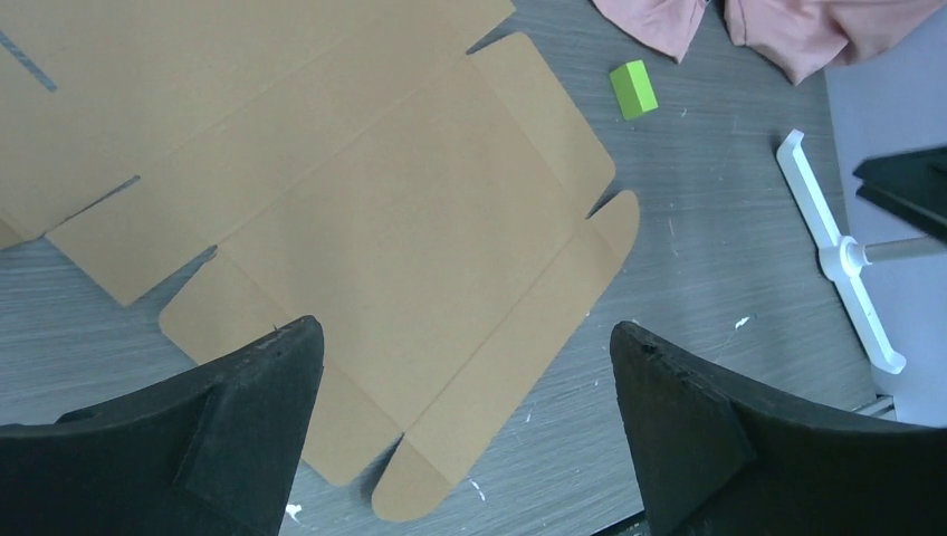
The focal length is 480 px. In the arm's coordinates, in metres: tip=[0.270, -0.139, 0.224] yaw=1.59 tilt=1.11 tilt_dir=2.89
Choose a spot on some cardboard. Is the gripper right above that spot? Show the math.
Cardboard: at (383, 164)
Going straight down, the gripper lands at: (323, 342)
Gap right in the image: about 0.037 m
Gap up in the image: about 0.132 m
Image right, in the arm's axes = (cos(yaw), sin(yaw)) = (cos(1.59), sin(1.59)) = (-0.019, 1.000)
Image up, in the arm's axes = (-sin(yaw), cos(yaw)) = (-1.000, -0.019)
Move = gap right * image right + gap up * image up = 0.037 * (-0.019, 1.000) + 0.132 * (-1.000, -0.019) = (-0.133, 0.034) m
Target = tip + move = (0.270, -0.139) + (-0.133, 0.034) = (0.137, -0.105) m
Length of the move = sqrt((-0.133)^2 + 0.034^2) = 0.137 m
Lined up (within 0.02 m)? 0.137 >= 0.02, so no
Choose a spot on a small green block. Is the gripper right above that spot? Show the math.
Small green block: at (629, 77)
Going straight down, the gripper lands at: (323, 342)
Gap right in the image: about 0.271 m
Gap up in the image: about 0.258 m
Image right, in the arm's axes = (cos(yaw), sin(yaw)) = (cos(1.59), sin(1.59)) = (-0.019, 1.000)
Image up, in the arm's axes = (-sin(yaw), cos(yaw)) = (-1.000, -0.019)
Move = gap right * image right + gap up * image up = 0.271 * (-0.019, 1.000) + 0.258 * (-1.000, -0.019) = (-0.263, 0.266) m
Target = tip + move = (0.270, -0.139) + (-0.263, 0.266) = (0.007, 0.127) m
Length of the move = sqrt((-0.263)^2 + 0.266^2) = 0.374 m
Lined up (within 0.02 m)? 0.374 >= 0.02, so no
